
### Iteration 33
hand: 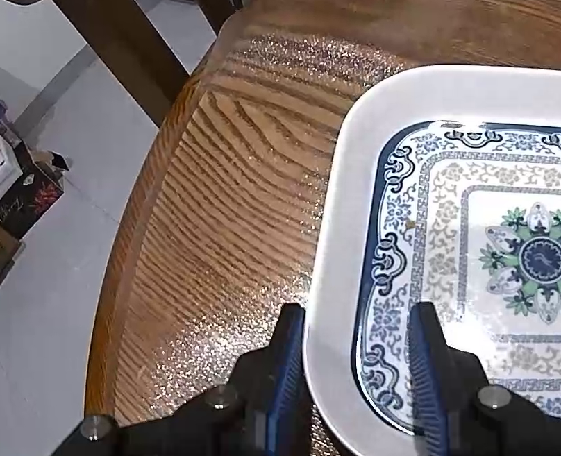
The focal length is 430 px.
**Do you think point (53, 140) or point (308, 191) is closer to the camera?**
point (308, 191)

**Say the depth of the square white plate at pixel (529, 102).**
14.3 cm

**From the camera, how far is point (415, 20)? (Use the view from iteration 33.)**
20.5 cm

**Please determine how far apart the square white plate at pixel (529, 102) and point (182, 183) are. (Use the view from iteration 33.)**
15.2 cm


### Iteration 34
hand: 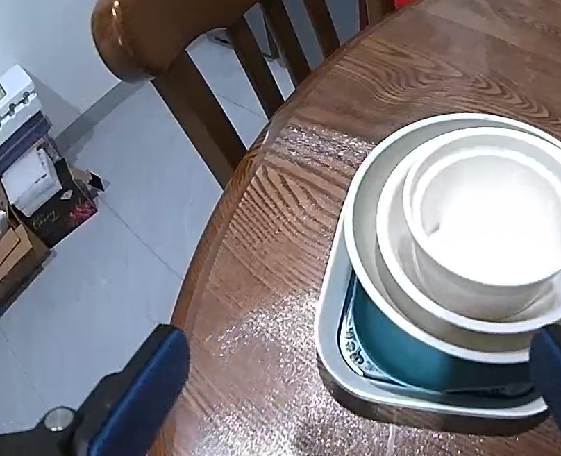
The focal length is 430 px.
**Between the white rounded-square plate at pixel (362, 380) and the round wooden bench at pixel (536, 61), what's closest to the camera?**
the white rounded-square plate

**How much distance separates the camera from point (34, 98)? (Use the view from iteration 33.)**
139.1 cm

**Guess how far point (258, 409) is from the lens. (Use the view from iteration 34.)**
22.6 cm

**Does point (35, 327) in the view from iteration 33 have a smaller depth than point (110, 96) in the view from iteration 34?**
yes

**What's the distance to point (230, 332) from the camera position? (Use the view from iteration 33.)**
15.3 cm

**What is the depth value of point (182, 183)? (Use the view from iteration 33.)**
18.6 cm

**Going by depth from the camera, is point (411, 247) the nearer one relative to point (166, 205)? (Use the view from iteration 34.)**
yes

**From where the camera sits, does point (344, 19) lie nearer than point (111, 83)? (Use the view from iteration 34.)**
yes

